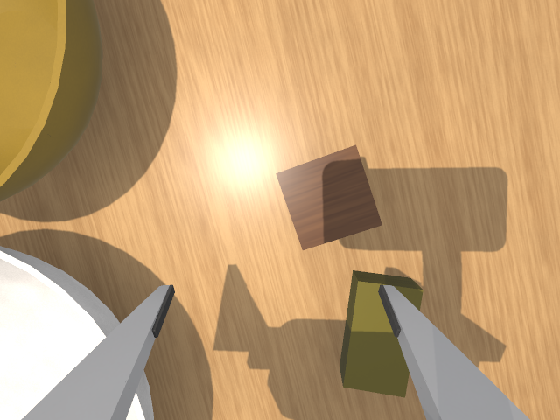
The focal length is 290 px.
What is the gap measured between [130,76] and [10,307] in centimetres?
15.2

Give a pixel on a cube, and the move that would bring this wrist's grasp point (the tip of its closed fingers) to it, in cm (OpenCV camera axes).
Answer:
[329, 198], offset (2.1, -3.4, 0.7)

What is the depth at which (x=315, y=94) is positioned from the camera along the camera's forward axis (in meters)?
0.14

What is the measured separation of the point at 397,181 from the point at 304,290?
2.93 inches

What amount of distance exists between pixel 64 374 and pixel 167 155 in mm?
145

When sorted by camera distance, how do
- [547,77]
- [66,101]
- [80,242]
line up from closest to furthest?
[66,101] < [547,77] < [80,242]

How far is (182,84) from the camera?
0.496ft

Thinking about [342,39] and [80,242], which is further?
[80,242]

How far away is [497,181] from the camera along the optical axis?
0.14m

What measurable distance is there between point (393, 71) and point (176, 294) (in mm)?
164

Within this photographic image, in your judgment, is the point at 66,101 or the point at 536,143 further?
the point at 536,143

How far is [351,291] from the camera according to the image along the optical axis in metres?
0.15

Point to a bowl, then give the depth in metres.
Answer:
(48, 333), 0.170 metres

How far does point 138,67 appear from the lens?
15.3cm

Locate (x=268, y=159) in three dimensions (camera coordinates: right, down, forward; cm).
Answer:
(-0.6, -2.6, 15.1)

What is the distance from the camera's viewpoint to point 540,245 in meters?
0.14

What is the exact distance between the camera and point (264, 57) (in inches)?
5.73

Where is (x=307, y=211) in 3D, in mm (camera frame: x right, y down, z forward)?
(11, 1, 118)

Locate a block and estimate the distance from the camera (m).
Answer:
(374,337), 0.138 m

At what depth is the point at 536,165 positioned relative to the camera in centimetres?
13.8
